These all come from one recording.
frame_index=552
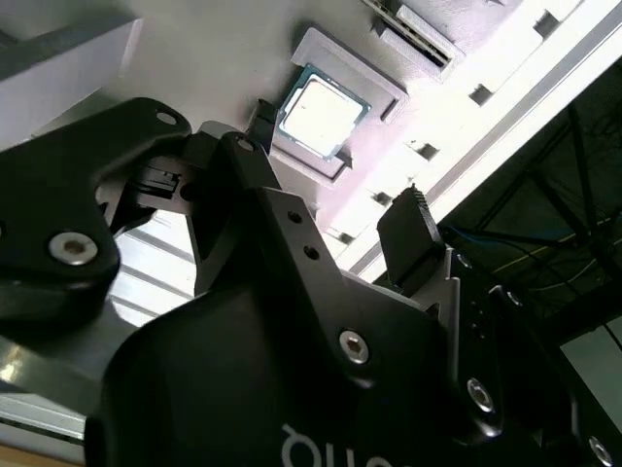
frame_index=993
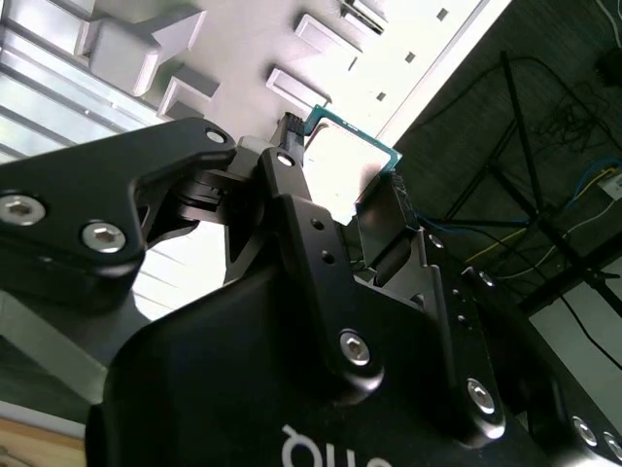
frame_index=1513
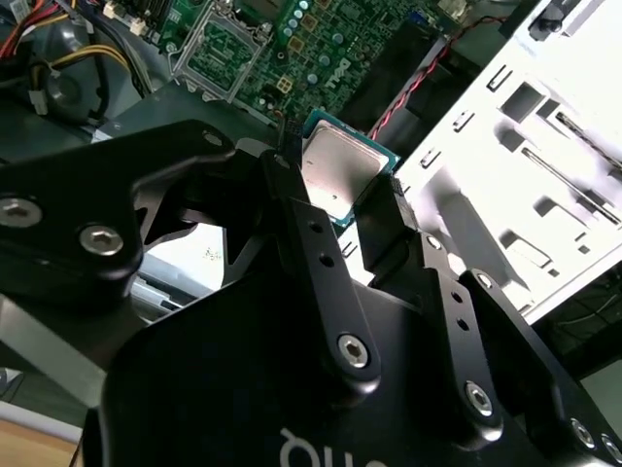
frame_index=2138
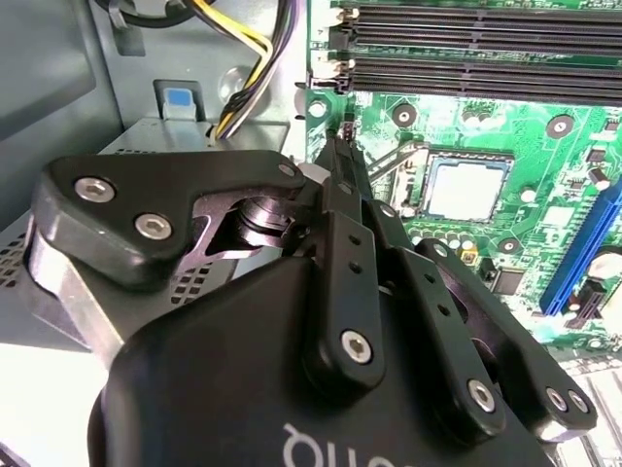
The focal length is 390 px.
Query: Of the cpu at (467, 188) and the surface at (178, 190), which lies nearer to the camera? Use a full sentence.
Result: When the cpu at (467, 188) and the surface at (178, 190) are compared by distance to the camera, the closer is the surface at (178, 190).
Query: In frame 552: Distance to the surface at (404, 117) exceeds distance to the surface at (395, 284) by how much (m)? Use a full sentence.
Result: The depth of the surface at (404, 117) minus the depth of the surface at (395, 284) comes out to 0.070 m.
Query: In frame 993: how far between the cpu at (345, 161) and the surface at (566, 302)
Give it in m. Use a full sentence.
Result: The cpu at (345, 161) and the surface at (566, 302) sit about 1.293 m from each other.
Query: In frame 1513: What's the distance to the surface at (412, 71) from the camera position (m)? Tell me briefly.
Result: The camera depth at the surface at (412, 71) is 0.179 m.
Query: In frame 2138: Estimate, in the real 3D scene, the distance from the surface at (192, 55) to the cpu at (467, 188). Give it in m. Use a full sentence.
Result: The cpu at (467, 188) lies at a distance from the surface at (192, 55) of about 0.158 m.
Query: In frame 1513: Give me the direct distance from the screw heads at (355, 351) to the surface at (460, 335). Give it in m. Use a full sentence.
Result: In the real scene, the screw heads at (355, 351) and the surface at (460, 335) are separated by 0.032 m, point to point.
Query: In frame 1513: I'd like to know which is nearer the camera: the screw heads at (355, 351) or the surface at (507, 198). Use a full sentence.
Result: Of the screw heads at (355, 351) and the surface at (507, 198), the camera is closer to the screw heads at (355, 351).
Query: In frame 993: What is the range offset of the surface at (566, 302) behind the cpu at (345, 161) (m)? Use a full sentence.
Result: The offset in depth of the surface at (566, 302) relative to the cpu at (345, 161) is 1.010 m.
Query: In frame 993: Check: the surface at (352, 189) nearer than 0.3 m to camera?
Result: yep
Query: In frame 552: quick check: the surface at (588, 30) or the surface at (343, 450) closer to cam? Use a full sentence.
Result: Of the surface at (588, 30) and the surface at (343, 450), the one in front from the camera's view is the surface at (343, 450).
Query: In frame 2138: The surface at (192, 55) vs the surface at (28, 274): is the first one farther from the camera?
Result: yep
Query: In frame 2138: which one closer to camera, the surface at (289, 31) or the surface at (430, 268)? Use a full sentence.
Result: Of the surface at (430, 268) and the surface at (289, 31), the one nearer the lens is the surface at (430, 268).
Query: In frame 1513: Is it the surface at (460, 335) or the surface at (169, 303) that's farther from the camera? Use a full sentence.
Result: Of the surface at (460, 335) and the surface at (169, 303), the more distant from the viewpoint is the surface at (169, 303).
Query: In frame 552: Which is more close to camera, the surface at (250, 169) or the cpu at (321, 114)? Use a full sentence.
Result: The surface at (250, 169) and the cpu at (321, 114) differ in depth, and the closer of them is the surface at (250, 169).
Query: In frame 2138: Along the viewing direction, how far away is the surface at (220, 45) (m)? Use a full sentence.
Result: Along the camera's viewing axis, the surface at (220, 45) is 0.191 m out.
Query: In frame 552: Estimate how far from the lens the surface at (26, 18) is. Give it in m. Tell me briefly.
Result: The depth of the surface at (26, 18) is 0.181 m.
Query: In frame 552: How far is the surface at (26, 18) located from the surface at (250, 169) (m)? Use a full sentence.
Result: distance from the surface at (26, 18) to the surface at (250, 169) is roughly 0.164 m
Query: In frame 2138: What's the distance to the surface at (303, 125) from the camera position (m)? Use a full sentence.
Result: The distance between the camera and the surface at (303, 125) comes out to 0.211 m.
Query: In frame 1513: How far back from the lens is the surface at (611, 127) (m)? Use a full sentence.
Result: The camera sees the surface at (611, 127) at a depth of 0.344 m.
